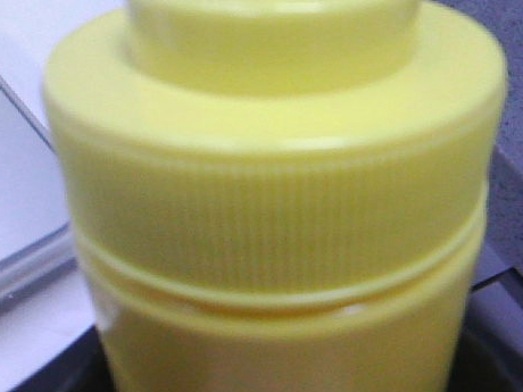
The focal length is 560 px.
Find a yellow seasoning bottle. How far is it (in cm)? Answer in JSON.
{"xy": [275, 126], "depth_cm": 5.8}
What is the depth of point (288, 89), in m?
0.062
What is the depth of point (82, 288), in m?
0.244
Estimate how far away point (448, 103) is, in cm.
6.2
